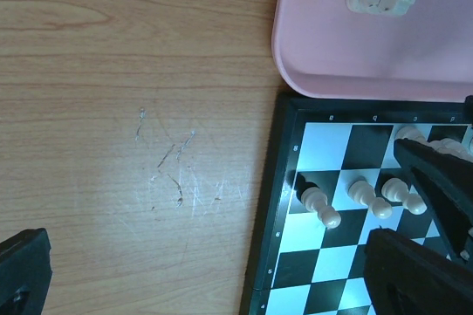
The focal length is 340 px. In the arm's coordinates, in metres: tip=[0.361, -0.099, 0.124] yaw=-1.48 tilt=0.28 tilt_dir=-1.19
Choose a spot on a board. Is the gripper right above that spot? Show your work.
Board: pixel (305, 287)
Spot straight below the gripper: (156, 122)
Gap right in the image ~ 0.102 m
Gap up in the image ~ -0.136 m
Image right, in the arm's axes = (cos(yaw), sin(yaw)) = (cos(-1.48), sin(-1.48)) = (0.091, -0.996)
Image up, in the arm's axes = (-sin(yaw), cos(yaw)) = (0.996, 0.091)
Move = gap right * image right + gap up * image up = 0.102 * (0.091, -0.996) + (-0.136) * (0.996, 0.091) = (-0.126, -0.114) m
New position = tip + move = (0.361, -0.099) + (-0.126, -0.114) = (0.235, -0.213) m
Distance to move = sqrt((-0.126)**2 + (-0.114)**2) = 0.170 m
Lined up (within 0.02 m)? 0.170 >= 0.02, so no
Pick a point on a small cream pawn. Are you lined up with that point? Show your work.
Small cream pawn: pixel (395, 188)
Spot straight below the gripper: (156, 122)
Gap right in the image ~ 0.156 m
Gap up in the image ~ -0.054 m
Image right, in the arm's axes = (cos(yaw), sin(yaw)) = (cos(-1.48), sin(-1.48)) = (0.091, -0.996)
Image up, in the arm's axes = (-sin(yaw), cos(yaw)) = (0.996, 0.091)
Move = gap right * image right + gap up * image up = 0.156 * (0.091, -0.996) + (-0.054) * (0.996, 0.091) = (-0.040, -0.160) m
New position = tip + move = (0.361, -0.099) + (-0.040, -0.160) = (0.321, -0.259) m
Distance to move = sqrt((-0.040)**2 + (-0.160)**2) = 0.165 m
Lined up (within 0.02 m)? 0.165 >= 0.02, so no
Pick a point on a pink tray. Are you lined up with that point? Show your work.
Pink tray: pixel (427, 55)
Spot straight below the gripper: (156, 122)
Gap right in the image ~ 0.179 m
Gap up in the image ~ 0.032 m
Image right, in the arm's axes = (cos(yaw), sin(yaw)) = (cos(-1.48), sin(-1.48)) = (0.091, -0.996)
Image up, in the arm's axes = (-sin(yaw), cos(yaw)) = (0.996, 0.091)
Move = gap right * image right + gap up * image up = 0.179 * (0.091, -0.996) + 0.032 * (0.996, 0.091) = (0.048, -0.175) m
New position = tip + move = (0.361, -0.099) + (0.048, -0.175) = (0.409, -0.274) m
Distance to move = sqrt(0.048**2 + (-0.175)**2) = 0.181 m
Lined up (within 0.02 m)? 0.181 >= 0.02, so no
